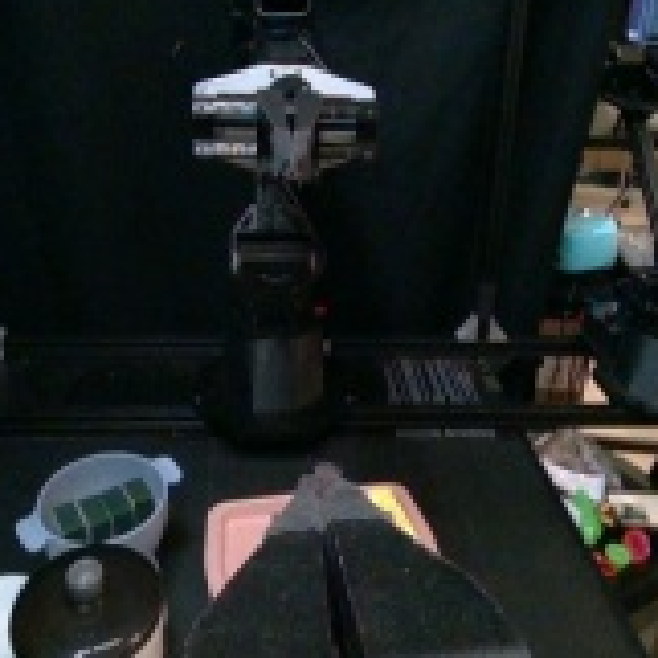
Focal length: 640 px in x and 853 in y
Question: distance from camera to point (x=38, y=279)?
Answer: About 38.0 inches

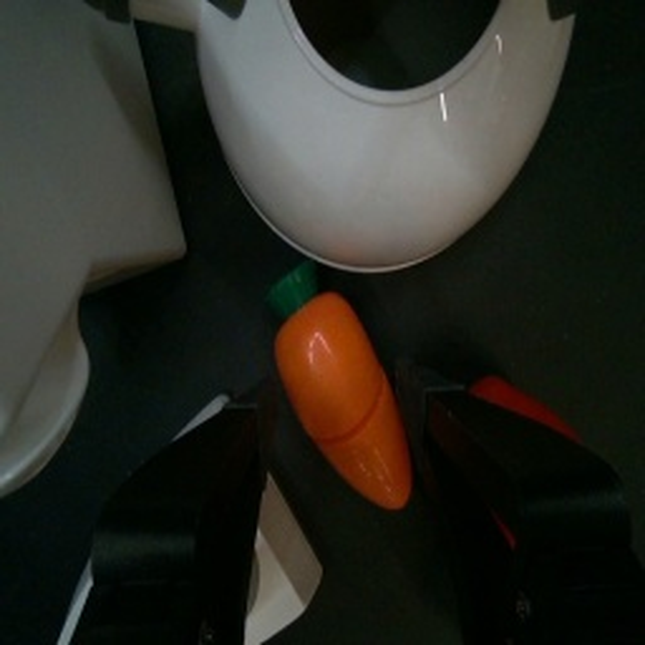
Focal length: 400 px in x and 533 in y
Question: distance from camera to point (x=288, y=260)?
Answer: About 6.6 inches

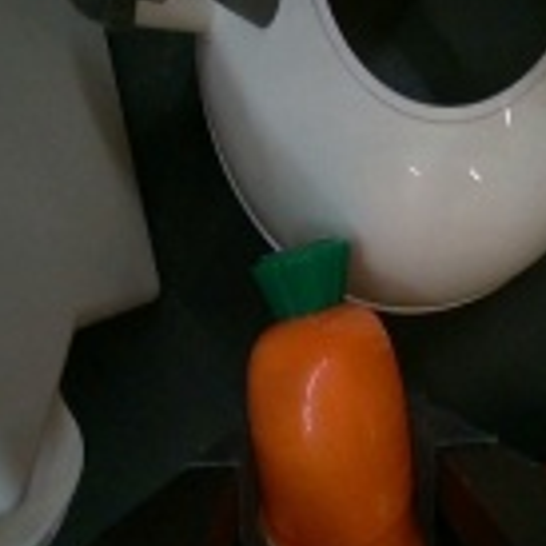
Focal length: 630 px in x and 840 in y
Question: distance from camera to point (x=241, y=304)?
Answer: About 7.8 inches

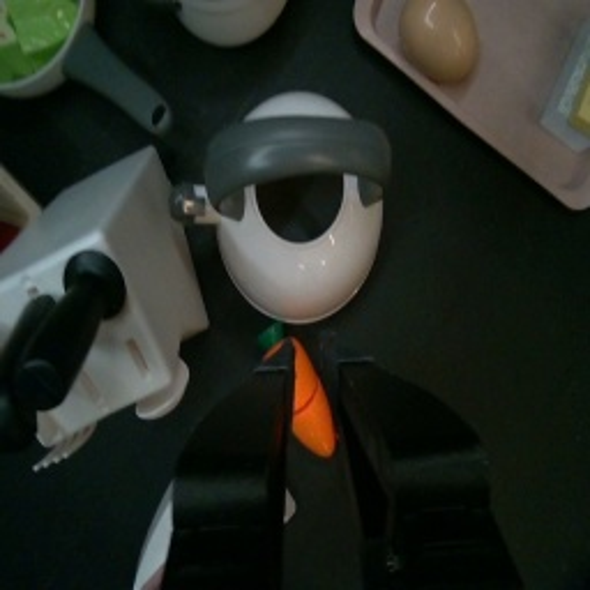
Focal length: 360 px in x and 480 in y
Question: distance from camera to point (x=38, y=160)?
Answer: About 11.7 inches

